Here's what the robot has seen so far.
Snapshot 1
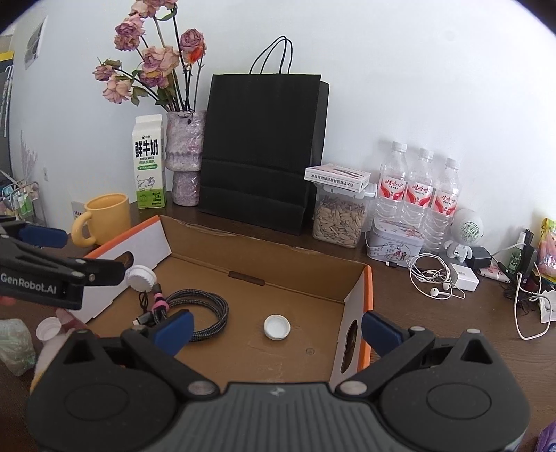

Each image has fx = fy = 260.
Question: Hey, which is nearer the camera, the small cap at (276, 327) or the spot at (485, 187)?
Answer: The closer one is the small cap at (276, 327).

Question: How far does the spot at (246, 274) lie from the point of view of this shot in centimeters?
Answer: About 38.1 centimetres.

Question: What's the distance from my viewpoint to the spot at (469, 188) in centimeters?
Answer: Roughly 46.2 centimetres.

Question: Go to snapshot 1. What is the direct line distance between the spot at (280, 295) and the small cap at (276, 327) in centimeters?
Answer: Best guess: 6.7 centimetres.

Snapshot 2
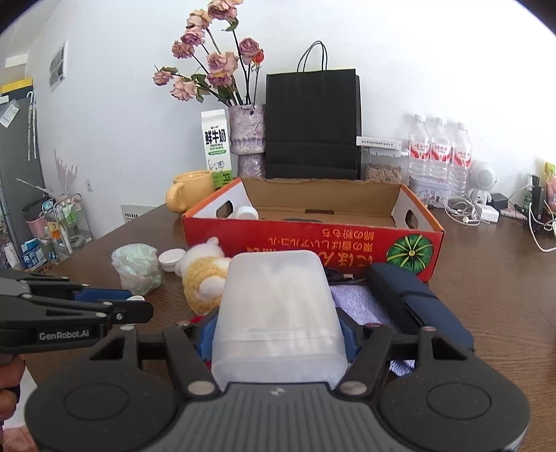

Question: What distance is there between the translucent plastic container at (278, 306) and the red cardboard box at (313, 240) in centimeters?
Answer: The distance is about 18.3 centimetres.

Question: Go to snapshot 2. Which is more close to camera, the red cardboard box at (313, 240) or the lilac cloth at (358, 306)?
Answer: The lilac cloth sits closer.

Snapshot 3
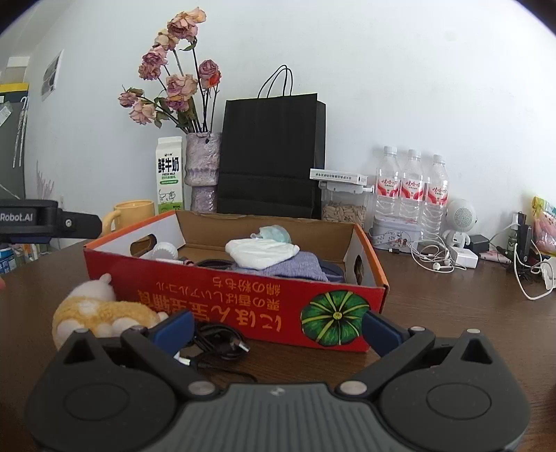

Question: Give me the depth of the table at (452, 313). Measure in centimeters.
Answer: 27.8 centimetres.

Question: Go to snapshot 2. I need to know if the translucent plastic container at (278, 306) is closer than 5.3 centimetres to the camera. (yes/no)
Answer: no

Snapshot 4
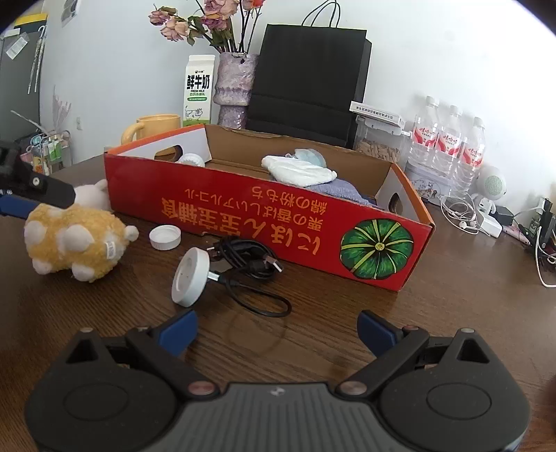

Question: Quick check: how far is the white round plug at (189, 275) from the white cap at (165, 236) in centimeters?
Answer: It comes to 8.1 centimetres.

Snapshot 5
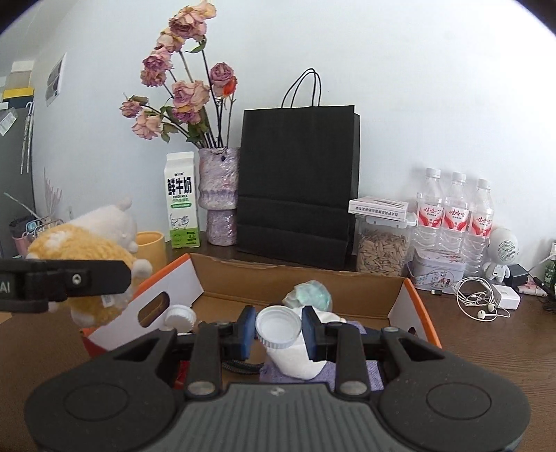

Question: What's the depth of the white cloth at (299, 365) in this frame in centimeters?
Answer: About 19.4 centimetres from the camera.

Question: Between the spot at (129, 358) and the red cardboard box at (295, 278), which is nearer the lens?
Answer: That would be the spot at (129, 358).

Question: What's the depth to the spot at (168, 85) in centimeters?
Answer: About 65.9 centimetres.

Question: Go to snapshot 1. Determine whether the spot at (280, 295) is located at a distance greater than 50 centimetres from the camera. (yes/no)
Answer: no

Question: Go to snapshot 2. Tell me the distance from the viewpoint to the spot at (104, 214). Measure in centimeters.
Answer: Roughly 136.0 centimetres from the viewpoint.

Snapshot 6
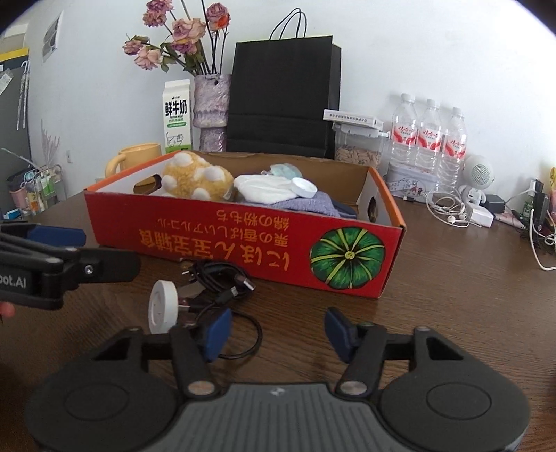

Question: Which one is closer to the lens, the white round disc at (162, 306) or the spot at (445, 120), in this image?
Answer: The white round disc at (162, 306), it seems.

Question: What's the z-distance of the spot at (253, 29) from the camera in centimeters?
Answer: 51.7 centimetres, roughly.

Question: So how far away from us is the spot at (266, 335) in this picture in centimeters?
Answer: 17.7 centimetres, roughly.

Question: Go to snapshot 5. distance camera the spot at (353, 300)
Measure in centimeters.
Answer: About 34.9 centimetres.

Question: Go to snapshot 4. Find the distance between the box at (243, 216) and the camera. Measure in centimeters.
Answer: Its depth is about 21.3 centimetres.

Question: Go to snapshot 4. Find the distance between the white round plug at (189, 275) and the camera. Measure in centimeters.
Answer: Maybe 15.6 centimetres.

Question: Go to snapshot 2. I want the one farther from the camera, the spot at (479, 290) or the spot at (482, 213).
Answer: The spot at (482, 213) sits farther back.

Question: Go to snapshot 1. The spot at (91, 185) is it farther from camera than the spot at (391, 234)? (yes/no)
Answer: yes

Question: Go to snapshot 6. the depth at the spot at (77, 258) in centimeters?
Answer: Approximately 10.0 centimetres.

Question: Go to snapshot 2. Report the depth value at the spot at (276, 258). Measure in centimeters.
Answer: It's about 15.0 centimetres away.

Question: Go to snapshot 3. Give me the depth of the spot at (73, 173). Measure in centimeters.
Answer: About 108.7 centimetres.

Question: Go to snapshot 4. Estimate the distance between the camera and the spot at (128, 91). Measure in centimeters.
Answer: About 83.8 centimetres from the camera.

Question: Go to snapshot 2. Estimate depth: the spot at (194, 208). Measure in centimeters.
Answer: Around 34.7 centimetres.

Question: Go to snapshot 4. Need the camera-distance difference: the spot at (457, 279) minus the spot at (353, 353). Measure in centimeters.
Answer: Estimated 9.0 centimetres.

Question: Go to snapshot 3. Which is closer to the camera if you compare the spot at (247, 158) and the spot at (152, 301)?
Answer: The spot at (152, 301).

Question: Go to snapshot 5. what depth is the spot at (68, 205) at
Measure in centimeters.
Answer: Depth: 122.4 centimetres.

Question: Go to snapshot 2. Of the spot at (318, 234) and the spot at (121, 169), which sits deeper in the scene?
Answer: The spot at (121, 169), it's more distant.

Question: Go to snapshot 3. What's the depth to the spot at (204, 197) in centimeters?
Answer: Somewhere near 68.0 centimetres.

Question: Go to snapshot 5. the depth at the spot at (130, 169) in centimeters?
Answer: I'd estimate 85.9 centimetres.

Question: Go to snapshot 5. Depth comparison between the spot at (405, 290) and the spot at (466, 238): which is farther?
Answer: the spot at (466, 238)

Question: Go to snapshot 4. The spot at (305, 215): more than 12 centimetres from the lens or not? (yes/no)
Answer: yes

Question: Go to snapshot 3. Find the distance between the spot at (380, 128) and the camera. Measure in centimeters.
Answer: The depth is 56.1 centimetres.

